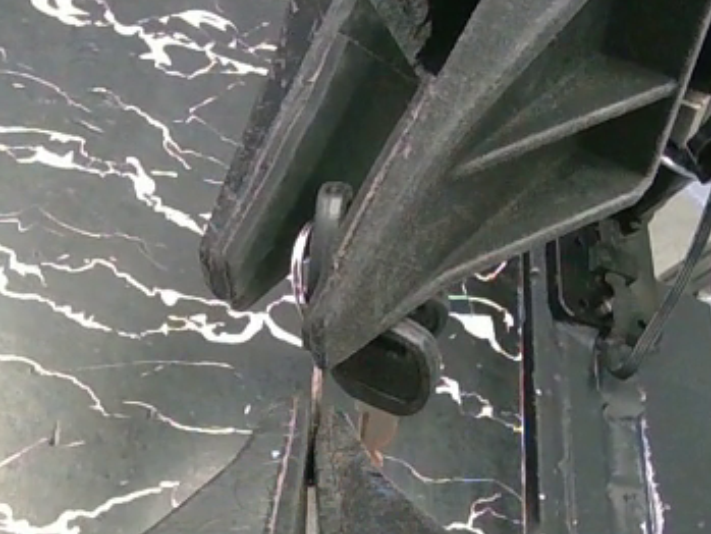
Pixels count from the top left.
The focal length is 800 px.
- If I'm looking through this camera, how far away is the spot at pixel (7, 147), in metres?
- 0.334 metres
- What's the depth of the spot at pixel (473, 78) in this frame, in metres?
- 0.118 metres
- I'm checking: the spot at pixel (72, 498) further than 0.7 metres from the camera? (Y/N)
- N
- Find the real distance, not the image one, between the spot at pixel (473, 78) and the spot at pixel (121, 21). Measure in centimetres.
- 32.4 centimetres
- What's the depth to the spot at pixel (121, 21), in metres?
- 0.399 metres
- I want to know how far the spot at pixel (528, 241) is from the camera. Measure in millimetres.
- 147 millimetres
